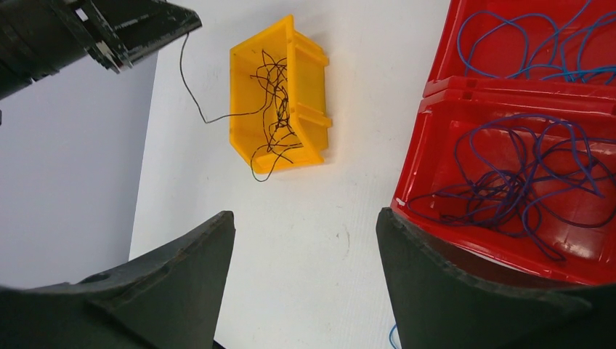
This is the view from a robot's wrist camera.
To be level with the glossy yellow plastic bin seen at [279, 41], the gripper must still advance 32.7 cm.
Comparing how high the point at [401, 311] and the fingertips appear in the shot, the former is lower.
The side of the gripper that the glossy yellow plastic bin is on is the left.
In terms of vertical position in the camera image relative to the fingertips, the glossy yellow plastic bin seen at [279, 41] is further up.
